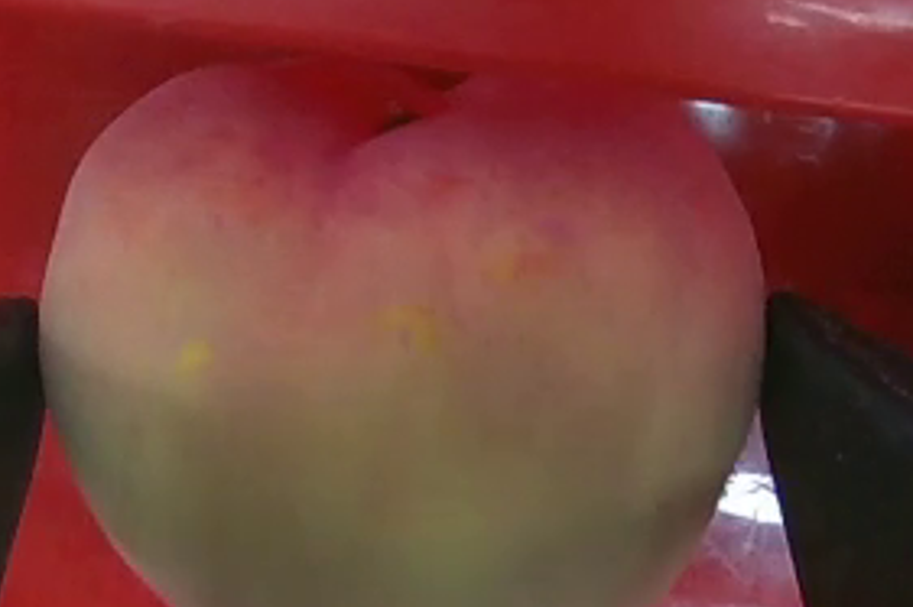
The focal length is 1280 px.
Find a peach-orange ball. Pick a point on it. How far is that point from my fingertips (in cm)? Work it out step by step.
Where the fingertips would meet: at (398, 328), depth: about 14.9 cm
Peach-orange ball: at (411, 378), depth: about 11.7 cm
Forward = object depth - fingertip depth = 11.7 - 14.9 = -3.2 cm
Right of the fingertips: about 0.1 cm
Down from the fingertips: about 0.0 cm
Total distance = sqrt(forward^2 + right^2 + down^2) = sqrt((-3.2)^2 + 0.1^2 + 0.0^2) = 3.2 cm
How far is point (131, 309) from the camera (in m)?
0.125
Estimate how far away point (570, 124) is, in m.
0.128
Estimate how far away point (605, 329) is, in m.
0.120
